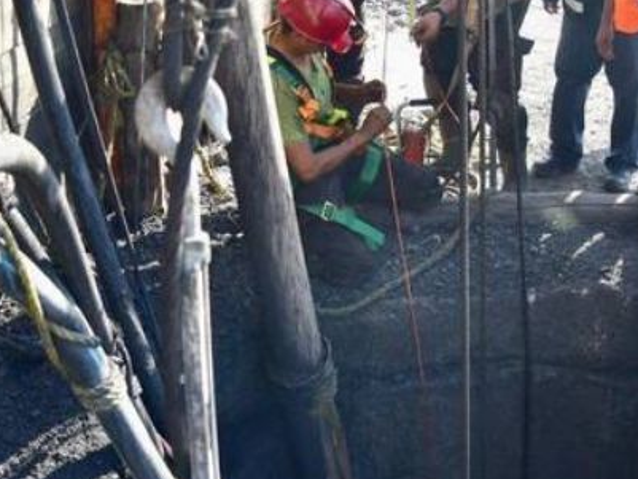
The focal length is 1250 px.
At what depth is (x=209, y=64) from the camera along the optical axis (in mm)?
1935

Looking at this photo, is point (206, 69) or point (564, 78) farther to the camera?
point (564, 78)

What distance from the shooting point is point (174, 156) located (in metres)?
2.01

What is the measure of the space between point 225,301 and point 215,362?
0.29 meters

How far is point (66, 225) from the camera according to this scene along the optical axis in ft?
8.32

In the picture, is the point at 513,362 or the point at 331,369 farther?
the point at 513,362

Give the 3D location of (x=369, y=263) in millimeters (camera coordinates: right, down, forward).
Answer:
(220, 102, 5392)

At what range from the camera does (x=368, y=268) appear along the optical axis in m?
5.39

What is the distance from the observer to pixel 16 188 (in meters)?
4.40

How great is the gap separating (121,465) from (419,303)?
5.98 ft

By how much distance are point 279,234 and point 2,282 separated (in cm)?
174

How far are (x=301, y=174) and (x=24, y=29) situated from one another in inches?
85.4

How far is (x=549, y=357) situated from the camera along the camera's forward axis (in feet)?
17.9

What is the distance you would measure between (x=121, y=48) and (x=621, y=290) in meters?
2.39

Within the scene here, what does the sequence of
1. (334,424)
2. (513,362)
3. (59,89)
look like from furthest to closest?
(513,362) → (334,424) → (59,89)

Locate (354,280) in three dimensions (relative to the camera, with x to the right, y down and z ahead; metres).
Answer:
(0.15, 0.18, 5.35)

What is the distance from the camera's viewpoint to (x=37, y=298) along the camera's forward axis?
2.22m

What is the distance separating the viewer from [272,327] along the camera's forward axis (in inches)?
162

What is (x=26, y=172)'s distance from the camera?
7.18 feet

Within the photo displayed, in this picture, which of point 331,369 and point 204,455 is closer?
point 204,455

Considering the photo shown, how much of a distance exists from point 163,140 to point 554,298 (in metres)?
3.50

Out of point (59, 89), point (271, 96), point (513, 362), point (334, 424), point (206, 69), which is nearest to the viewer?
point (206, 69)

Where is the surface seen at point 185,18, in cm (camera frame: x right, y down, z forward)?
(-21, -35, 202)
